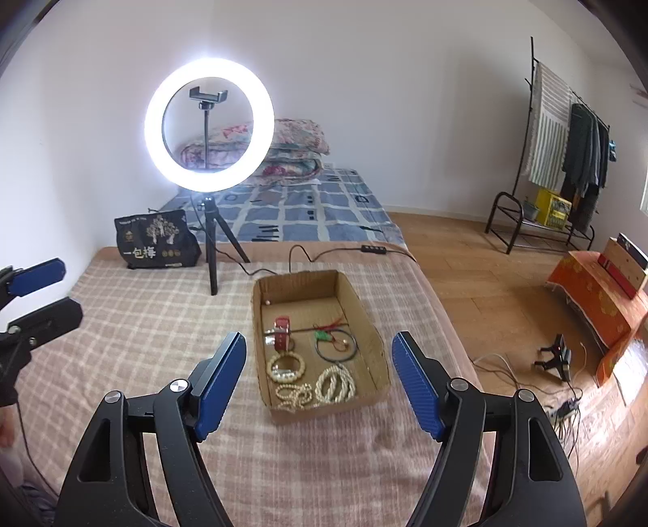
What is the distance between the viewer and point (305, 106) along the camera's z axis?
52.70 inches

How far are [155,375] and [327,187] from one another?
1.09 metres

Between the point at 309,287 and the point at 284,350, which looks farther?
the point at 309,287

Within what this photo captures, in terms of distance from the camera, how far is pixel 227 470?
223 mm

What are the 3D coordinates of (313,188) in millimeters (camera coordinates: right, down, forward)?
(-26, -392, 1164)

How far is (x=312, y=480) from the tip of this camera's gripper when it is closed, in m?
0.24

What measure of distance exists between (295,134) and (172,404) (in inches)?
45.46

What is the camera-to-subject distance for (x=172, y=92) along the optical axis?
29.9 centimetres

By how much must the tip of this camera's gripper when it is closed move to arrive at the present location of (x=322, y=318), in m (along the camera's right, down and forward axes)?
(0.006, 0.053, 0.323)

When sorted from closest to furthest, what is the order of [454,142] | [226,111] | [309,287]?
[309,287]
[226,111]
[454,142]

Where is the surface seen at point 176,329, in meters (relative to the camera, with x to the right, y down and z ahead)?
(-0.270, 0.113, 0.407)

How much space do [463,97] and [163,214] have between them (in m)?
1.93

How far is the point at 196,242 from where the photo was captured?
58.4 centimetres

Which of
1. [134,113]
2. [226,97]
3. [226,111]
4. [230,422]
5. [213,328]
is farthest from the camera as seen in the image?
[226,111]

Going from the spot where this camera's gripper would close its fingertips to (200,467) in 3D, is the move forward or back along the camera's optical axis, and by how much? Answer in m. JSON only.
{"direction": "back", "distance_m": 0.086}

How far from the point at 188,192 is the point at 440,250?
1450 millimetres

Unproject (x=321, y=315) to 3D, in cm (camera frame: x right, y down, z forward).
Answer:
(0.5, 8.5, 45.8)

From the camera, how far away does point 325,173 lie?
56.71 inches

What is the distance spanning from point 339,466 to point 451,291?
3.343 feet

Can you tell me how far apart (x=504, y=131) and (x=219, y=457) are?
7.728ft

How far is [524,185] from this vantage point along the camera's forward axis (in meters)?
1.41

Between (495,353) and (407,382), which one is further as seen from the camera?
(495,353)

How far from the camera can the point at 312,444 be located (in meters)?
0.27

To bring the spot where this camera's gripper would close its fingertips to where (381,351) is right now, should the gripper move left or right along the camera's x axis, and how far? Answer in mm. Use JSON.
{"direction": "right", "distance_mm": 88}

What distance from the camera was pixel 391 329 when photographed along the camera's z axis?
43.3cm

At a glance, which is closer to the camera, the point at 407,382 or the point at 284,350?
the point at 407,382

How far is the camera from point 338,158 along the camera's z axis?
1.56 metres
